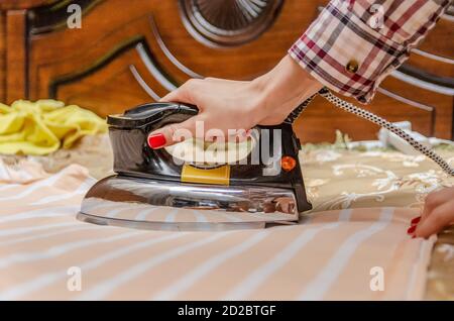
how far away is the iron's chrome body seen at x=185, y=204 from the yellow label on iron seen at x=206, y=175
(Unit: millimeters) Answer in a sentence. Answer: Taking depth into account, the yellow label on iron seen at x=206, y=175 and the iron's chrome body seen at x=185, y=204 are 48 millimeters apart.
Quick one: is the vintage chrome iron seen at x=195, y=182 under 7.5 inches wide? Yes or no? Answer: Yes
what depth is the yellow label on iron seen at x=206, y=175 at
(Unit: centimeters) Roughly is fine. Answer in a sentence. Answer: Measured from the camera, the yellow label on iron seen at x=206, y=175 is 88 centimeters away.
